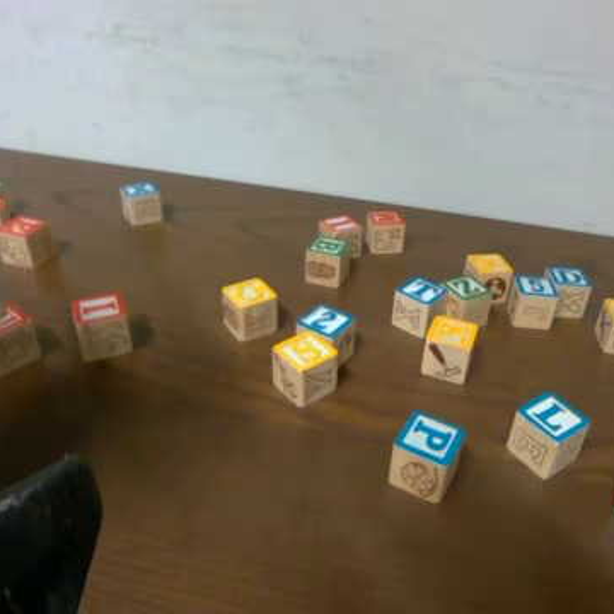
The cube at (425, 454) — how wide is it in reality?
Somewhere near 3.3 centimeters.

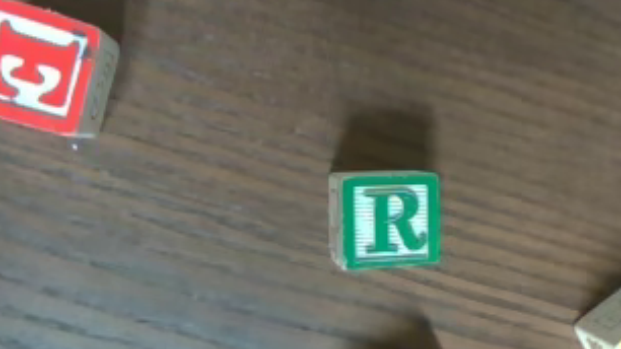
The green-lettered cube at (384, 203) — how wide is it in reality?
Somewhere near 3.2 centimeters.

